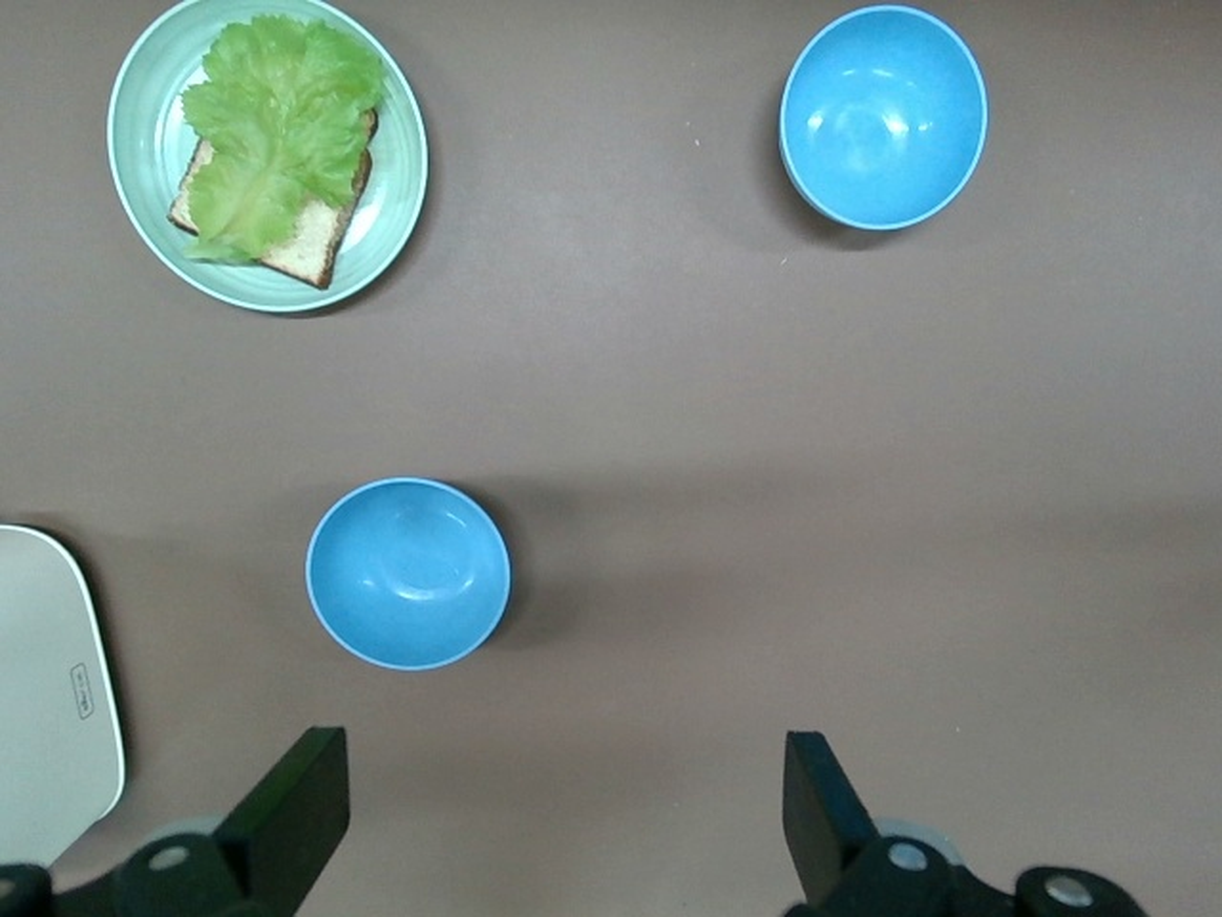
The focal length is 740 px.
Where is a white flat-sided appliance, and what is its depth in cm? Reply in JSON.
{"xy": [52, 690], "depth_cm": 48.1}
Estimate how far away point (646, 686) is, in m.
0.575
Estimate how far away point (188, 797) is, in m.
0.568
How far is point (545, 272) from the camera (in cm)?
51.8
